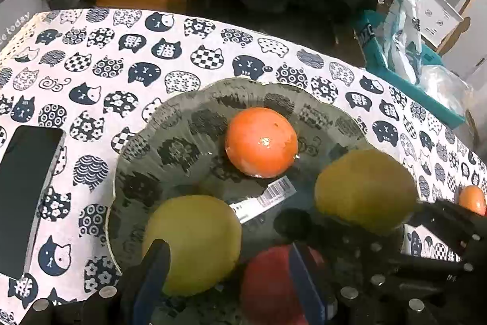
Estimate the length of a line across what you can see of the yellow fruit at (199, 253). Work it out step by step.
True span ≈ 6.3 cm
Edge pixels: (170, 199), (216, 283)
Apparent span = sqrt((216 - 170)^2 + (283 - 199)^2) = 96 px
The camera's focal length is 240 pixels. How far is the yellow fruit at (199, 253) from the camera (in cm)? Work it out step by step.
Distance = focal length * true span / apparent span = 240 * 6.3 / 96 = 15.8 cm
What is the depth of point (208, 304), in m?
0.177
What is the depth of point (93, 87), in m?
0.238
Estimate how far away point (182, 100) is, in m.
0.227
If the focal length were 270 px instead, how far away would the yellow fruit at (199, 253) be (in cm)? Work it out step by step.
Distance = focal length * true span / apparent span = 270 * 6.3 / 96 = 17.7 cm
